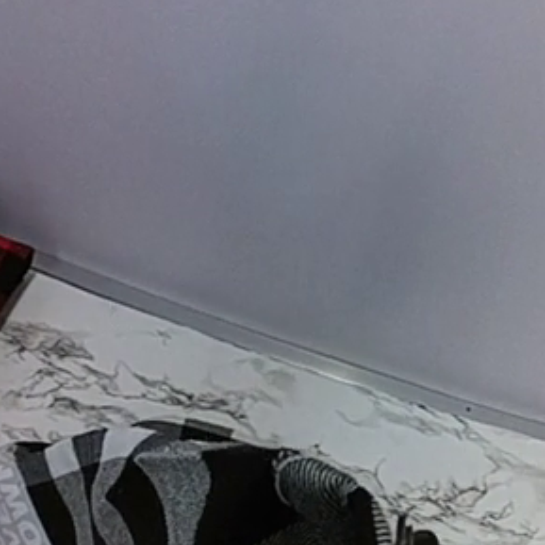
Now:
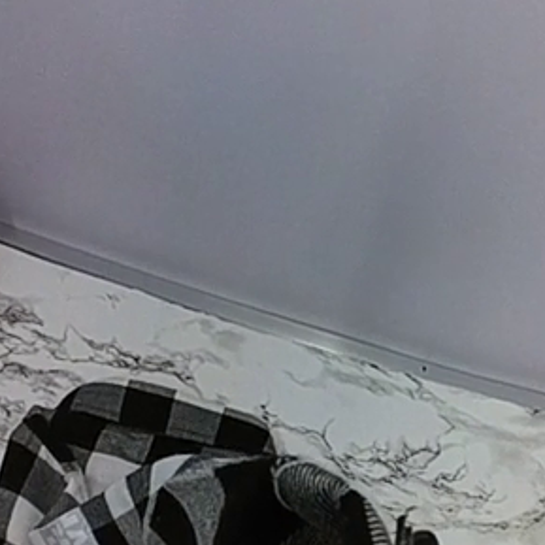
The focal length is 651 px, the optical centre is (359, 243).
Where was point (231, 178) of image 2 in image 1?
[292, 222]
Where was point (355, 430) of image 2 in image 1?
[406, 470]
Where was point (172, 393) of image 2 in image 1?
[228, 432]
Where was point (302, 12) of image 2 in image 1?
[378, 65]
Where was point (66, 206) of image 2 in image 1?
[117, 241]
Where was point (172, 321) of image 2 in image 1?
[224, 360]
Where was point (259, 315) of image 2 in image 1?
[309, 356]
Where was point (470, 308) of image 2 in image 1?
[518, 352]
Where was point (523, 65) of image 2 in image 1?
out of view
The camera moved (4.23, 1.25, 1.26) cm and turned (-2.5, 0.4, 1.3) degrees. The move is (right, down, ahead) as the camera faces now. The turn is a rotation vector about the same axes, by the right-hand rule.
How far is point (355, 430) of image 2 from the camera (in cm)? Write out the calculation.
In image 1: (406, 470)
Lens distortion: too large to triangulate
Estimated depth: about 50.6 cm
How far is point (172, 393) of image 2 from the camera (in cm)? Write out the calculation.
In image 1: (228, 432)
Lens distortion: too large to triangulate
Estimated depth: about 47.5 cm
